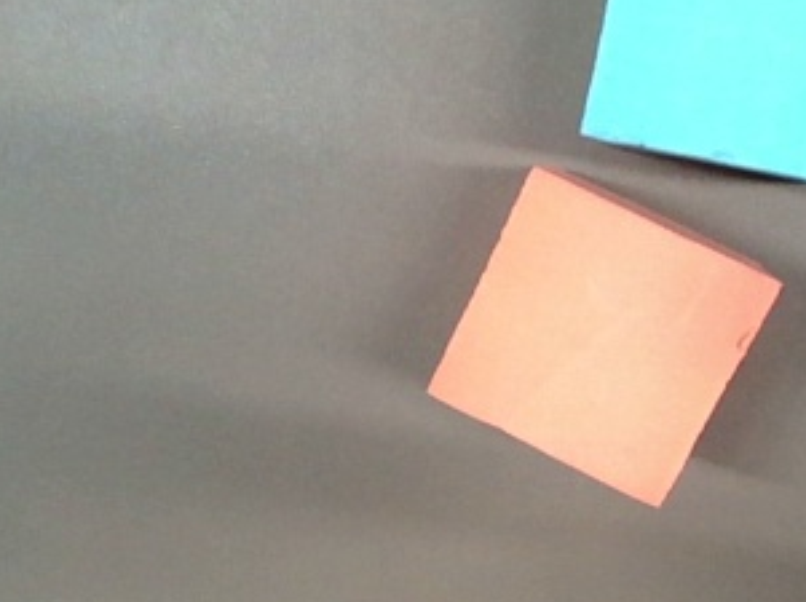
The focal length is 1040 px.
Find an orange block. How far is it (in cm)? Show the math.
Position in the image: (606, 330)
Edge pixels: (484, 276), (719, 393)
Span in the image = √((719 − 484)² + (393 − 276)²) = 263 px
Real span ≈ 6.0 cm
Distance = focal length × real span / span in the image = 1040 × 6.0 / 263 = 23.7 cm
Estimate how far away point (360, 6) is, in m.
0.291
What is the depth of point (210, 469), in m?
0.325
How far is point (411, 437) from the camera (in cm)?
31.4
